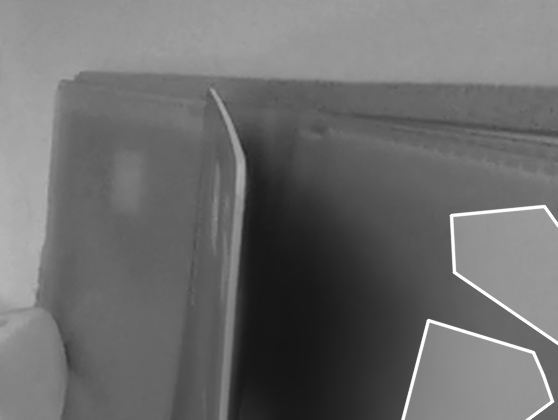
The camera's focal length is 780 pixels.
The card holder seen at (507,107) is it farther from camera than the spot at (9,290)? Nope.
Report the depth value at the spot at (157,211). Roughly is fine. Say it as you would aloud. One hundred twenty-nine millimetres.
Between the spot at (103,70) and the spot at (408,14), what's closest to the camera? The spot at (408,14).
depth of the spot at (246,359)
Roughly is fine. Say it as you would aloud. One hundred fifteen millimetres.
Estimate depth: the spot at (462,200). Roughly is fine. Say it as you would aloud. Eighty-seven millimetres.
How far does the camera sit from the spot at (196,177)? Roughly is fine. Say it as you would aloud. One hundred twenty-one millimetres.
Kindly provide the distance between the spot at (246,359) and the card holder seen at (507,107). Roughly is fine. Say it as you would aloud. Fifty-one millimetres.
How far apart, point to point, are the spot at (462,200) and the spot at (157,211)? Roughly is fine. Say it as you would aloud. Fifty-eight millimetres.
